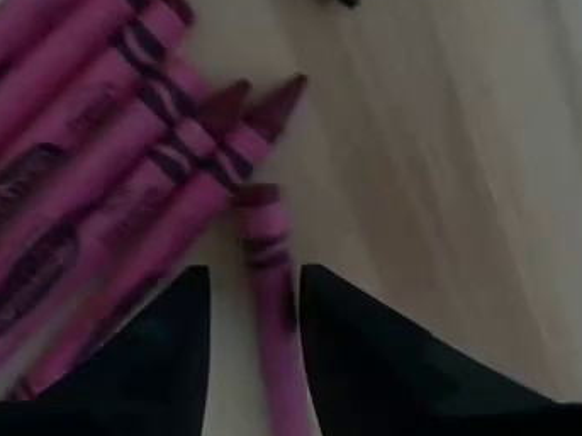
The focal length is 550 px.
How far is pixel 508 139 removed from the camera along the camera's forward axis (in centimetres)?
11.8

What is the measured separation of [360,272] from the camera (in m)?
0.118

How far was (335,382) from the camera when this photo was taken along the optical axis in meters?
0.089

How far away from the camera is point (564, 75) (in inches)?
4.62

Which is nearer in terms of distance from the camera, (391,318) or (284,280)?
(391,318)

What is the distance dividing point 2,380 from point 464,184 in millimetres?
102

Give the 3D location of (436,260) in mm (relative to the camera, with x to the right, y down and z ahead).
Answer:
(30, 9, 121)

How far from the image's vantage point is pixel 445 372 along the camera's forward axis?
68 millimetres

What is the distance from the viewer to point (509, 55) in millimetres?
114

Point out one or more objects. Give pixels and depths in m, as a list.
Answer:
- single magenta crayon [270, 307]: 0.113 m

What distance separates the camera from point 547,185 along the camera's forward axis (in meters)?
0.122

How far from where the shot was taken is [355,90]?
10.9cm

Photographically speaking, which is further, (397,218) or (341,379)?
(397,218)

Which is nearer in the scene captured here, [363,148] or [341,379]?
[341,379]

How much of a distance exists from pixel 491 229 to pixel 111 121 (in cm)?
8.0

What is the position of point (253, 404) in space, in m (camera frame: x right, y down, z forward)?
(-0.008, 0.040, 0.119)

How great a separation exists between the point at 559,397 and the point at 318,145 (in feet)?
0.264
